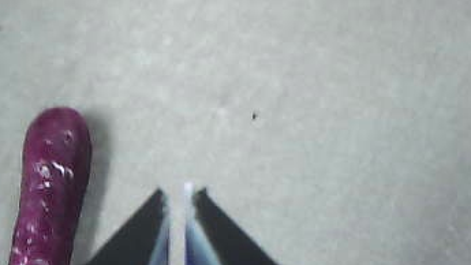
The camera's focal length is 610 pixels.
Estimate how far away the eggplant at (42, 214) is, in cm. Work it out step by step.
Real size ≈ 3.6 cm
Edge pixels: (19, 211), (78, 219)
Size in the image = √((78 - 19)² + (219 - 211)²) = 60 px
Distance = focal length × real size / size in the image = 610 × 3.6 / 60 = 36.6 cm
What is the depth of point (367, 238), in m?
0.373
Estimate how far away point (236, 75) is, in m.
0.442
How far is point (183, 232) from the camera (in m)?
0.387
